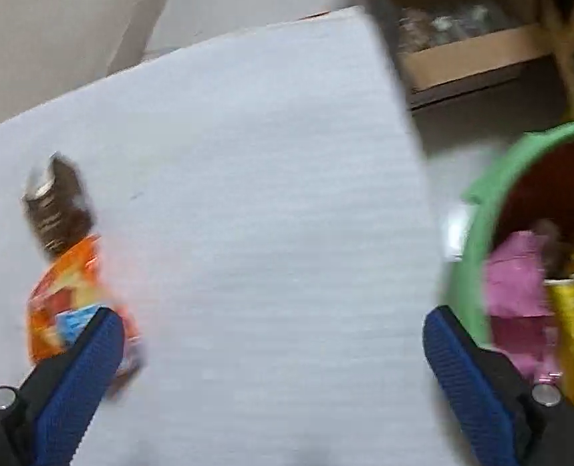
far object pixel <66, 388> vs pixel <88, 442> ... pixel <88, 442>
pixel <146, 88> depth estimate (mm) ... 338
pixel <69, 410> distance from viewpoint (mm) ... 75
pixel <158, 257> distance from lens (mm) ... 276
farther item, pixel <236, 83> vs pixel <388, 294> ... pixel <236, 83>
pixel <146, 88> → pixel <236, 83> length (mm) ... 89
